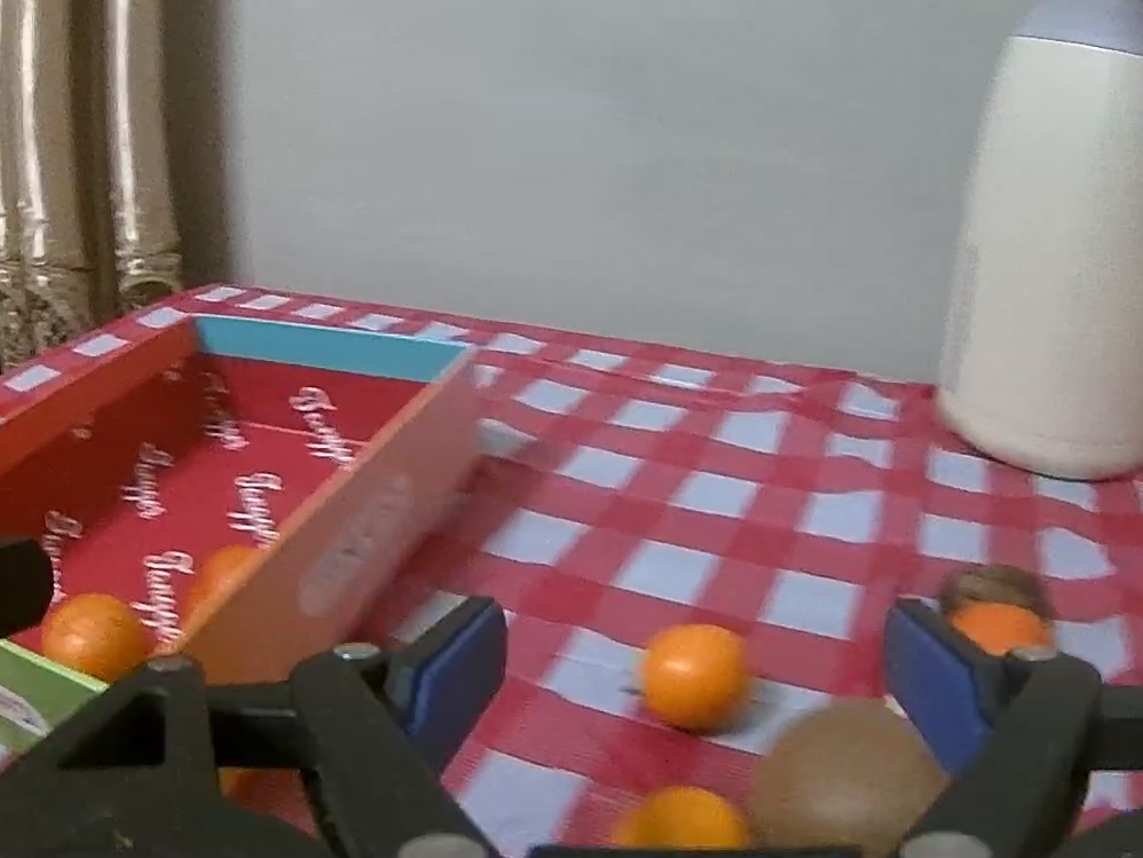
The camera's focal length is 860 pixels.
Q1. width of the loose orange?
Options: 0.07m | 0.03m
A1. 0.03m

